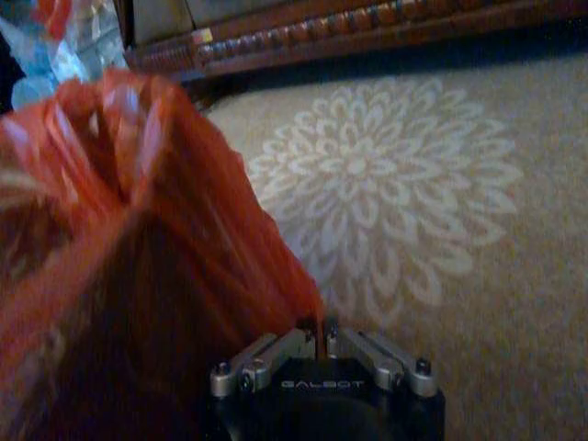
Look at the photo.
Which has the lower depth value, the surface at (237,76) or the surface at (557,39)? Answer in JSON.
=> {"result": "surface at (557,39)"}
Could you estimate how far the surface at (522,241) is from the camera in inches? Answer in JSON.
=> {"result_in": 13}
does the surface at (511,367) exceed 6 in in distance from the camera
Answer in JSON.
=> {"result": true}
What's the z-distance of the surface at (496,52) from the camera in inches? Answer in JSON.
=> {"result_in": 22}
